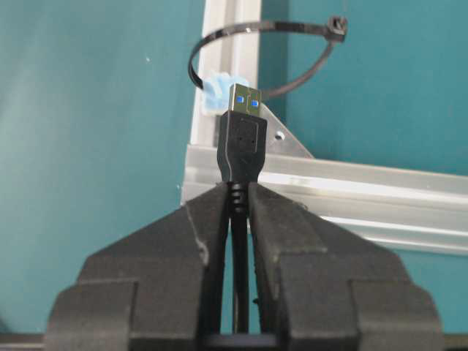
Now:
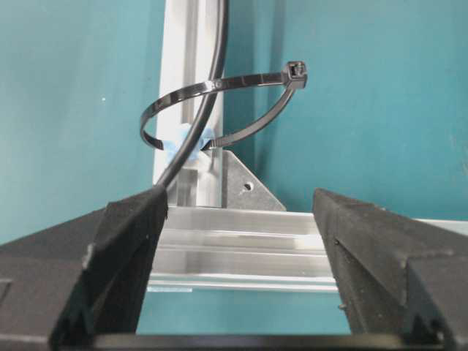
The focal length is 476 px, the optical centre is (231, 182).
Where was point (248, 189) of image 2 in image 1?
[280, 139]
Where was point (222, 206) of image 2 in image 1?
hidden
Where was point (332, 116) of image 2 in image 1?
[361, 85]
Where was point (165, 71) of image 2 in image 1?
[207, 30]
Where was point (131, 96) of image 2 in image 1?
[173, 57]
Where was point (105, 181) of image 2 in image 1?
[146, 130]
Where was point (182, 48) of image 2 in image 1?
[224, 11]
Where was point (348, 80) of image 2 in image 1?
[378, 54]
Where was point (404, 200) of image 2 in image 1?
[428, 165]
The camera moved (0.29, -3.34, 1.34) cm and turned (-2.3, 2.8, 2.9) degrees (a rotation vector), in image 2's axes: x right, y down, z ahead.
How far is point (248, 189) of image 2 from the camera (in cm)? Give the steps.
Same point in image 1: (280, 139)
Lens distortion: small
Without the rotation = (280, 139) rotated by (2.3, -2.8, -2.9) degrees = (254, 118)
Shift in y = 118 - 189 = -71 px
Pixels from centre = 118 - 182 = -64 px
Depth = (focal length * move down - pixels from centre * move ahead) / shift = (476 * (-3.34) - (-64) * 1.34) / (-71) = (-1589.84 - (-85.76)) / (-71) = -1504.08 / (-71) = 21.2 cm
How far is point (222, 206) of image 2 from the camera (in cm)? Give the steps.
Same point in image 1: hidden, so can't triangulate
Estimated depth ~ 20.3 cm
